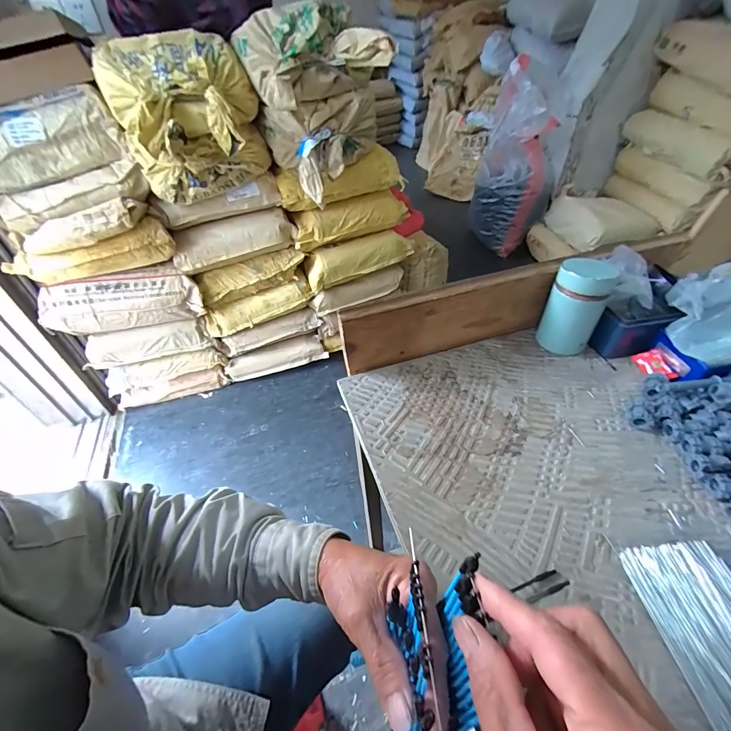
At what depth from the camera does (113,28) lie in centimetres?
95.4

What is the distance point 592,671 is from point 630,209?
2.383 meters

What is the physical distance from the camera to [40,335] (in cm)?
113.0

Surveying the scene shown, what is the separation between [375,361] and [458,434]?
147 mm

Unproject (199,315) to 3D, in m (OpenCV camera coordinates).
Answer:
(-0.593, -0.177, 1.281)

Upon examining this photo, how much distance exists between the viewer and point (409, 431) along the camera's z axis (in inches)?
16.20

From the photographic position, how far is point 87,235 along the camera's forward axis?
3.264ft

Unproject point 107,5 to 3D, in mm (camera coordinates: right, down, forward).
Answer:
(-665, -930, 926)

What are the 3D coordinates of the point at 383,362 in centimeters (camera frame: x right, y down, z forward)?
(2.5, -0.4, 49.2)

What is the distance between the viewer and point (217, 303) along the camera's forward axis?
1291 mm

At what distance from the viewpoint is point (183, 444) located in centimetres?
131.4

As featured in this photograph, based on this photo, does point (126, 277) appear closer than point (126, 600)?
No

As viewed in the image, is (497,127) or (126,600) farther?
(497,127)

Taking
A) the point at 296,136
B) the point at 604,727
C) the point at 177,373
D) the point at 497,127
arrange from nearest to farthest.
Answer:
1. the point at 604,727
2. the point at 296,136
3. the point at 177,373
4. the point at 497,127

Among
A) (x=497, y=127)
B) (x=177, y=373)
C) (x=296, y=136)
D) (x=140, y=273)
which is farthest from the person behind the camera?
(x=497, y=127)

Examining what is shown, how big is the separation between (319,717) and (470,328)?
844 mm

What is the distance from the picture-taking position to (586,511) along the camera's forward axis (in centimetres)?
33.7

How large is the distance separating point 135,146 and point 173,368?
74.4cm

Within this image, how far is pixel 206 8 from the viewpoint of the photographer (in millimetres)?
924

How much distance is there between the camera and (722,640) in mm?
263

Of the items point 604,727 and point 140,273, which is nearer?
point 604,727

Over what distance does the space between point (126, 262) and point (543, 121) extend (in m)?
1.892

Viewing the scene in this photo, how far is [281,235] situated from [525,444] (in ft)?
3.603
